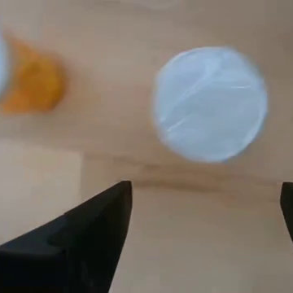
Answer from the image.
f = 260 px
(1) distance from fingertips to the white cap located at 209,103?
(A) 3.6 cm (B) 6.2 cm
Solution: (A) 3.6 cm
